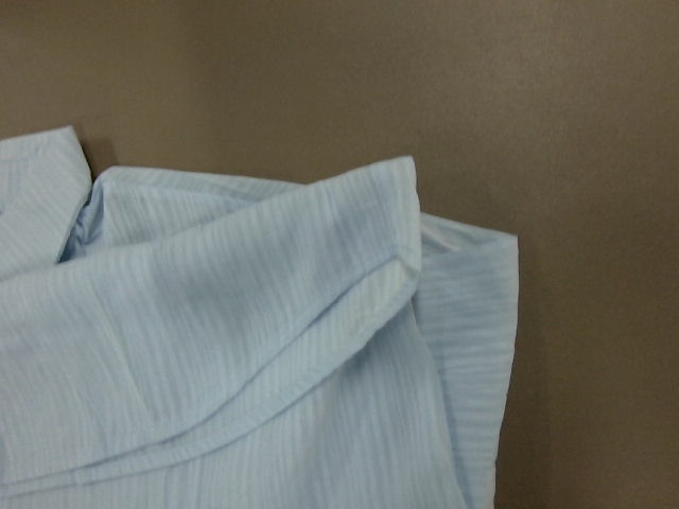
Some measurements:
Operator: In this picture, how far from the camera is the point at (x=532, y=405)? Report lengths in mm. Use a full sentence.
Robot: The point at (x=532, y=405) is at a depth of 204 mm.
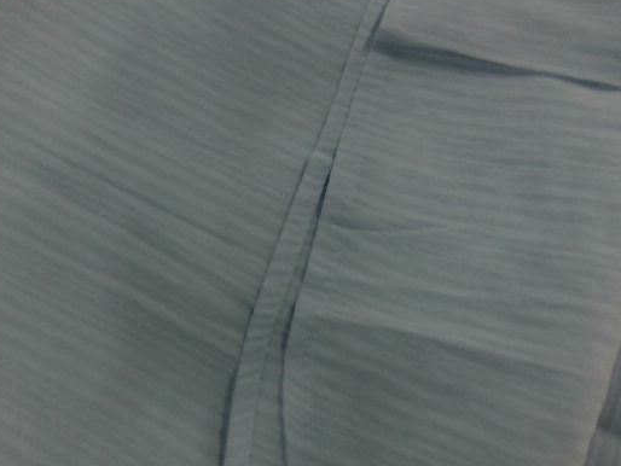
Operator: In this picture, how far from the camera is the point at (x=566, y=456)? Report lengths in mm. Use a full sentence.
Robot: The point at (x=566, y=456) is at a depth of 168 mm.
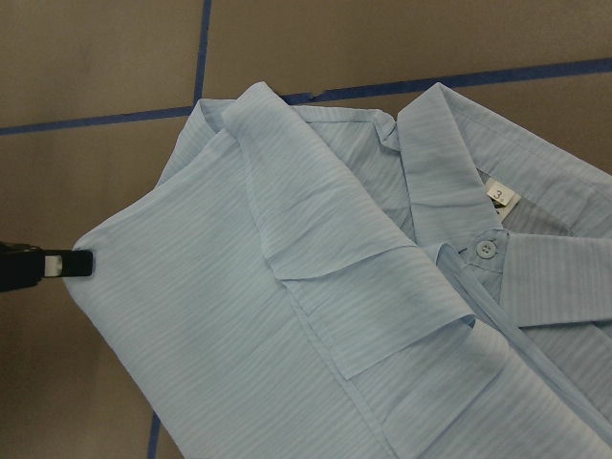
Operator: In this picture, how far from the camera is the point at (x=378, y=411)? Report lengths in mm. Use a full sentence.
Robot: The point at (x=378, y=411) is at a depth of 319 mm.
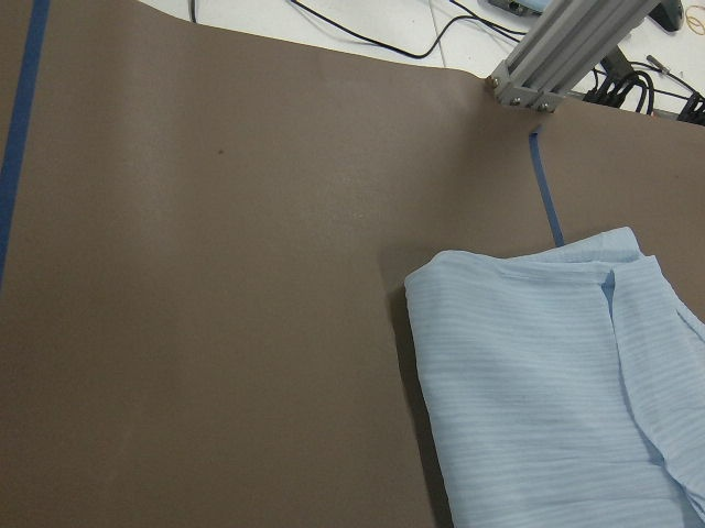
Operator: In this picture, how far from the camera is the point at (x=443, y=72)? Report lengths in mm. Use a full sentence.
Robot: The point at (x=443, y=72) is at a depth of 461 mm.
